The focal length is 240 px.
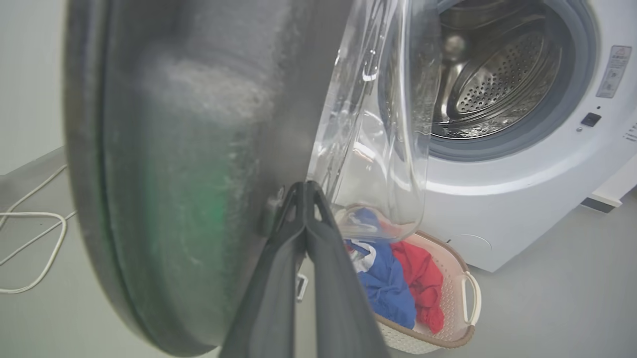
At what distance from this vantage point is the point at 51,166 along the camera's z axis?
750mm

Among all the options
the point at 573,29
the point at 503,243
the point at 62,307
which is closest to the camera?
the point at 573,29

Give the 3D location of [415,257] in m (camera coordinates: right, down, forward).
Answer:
(0.221, 0.193, 0.545)

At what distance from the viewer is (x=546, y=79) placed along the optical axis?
0.416 metres

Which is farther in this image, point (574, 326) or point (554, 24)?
point (574, 326)

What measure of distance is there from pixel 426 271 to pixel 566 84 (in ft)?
1.441

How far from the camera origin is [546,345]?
568 millimetres

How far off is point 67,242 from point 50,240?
4.8 cm

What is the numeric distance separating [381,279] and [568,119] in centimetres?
47.4

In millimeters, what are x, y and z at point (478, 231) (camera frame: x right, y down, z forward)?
(405, 151, 605)

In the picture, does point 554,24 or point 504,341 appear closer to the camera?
point 554,24

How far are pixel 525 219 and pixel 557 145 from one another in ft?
0.603

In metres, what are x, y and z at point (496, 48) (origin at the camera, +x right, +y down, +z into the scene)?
(0.317, -0.216, 0.418)

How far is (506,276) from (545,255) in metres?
0.224

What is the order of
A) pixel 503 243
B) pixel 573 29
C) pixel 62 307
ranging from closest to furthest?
1. pixel 573 29
2. pixel 62 307
3. pixel 503 243

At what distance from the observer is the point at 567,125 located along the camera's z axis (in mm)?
428

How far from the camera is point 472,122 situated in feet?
1.656

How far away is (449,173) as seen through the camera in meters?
0.560

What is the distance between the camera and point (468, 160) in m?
0.530

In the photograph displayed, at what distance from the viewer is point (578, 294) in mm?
695

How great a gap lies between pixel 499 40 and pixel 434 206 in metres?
0.369

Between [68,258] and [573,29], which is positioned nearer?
[573,29]

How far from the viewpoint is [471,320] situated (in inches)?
17.27
